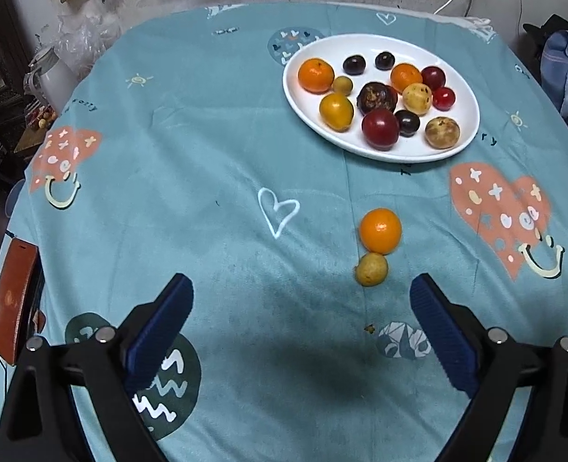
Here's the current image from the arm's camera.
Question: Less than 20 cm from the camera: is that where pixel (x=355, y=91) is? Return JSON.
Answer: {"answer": false}

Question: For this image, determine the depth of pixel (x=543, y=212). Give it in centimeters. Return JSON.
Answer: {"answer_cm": 23.4}

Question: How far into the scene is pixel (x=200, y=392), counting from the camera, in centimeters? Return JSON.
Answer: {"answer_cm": 20.2}

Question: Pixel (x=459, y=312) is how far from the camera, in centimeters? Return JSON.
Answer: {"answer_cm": 8.0}

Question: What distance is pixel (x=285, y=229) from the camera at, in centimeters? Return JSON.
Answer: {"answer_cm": 26.1}

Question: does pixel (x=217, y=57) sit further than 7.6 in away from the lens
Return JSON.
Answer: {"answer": true}

